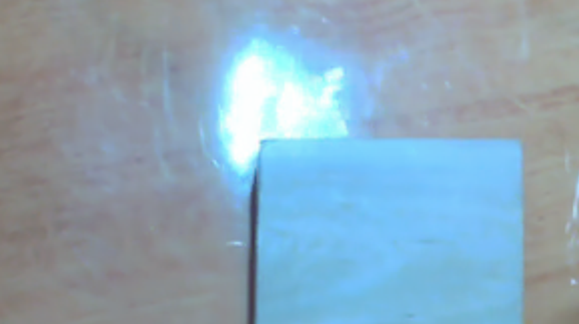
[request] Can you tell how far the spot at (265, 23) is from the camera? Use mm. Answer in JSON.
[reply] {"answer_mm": 272}
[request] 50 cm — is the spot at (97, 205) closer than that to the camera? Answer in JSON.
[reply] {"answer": true}
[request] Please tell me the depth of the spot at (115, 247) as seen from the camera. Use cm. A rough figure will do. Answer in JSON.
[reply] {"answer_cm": 26}
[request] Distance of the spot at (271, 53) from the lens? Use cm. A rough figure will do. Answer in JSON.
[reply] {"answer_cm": 27}
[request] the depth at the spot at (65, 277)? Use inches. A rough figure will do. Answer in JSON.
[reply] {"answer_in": 10}
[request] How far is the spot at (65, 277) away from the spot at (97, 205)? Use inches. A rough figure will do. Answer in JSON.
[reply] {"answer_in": 1}
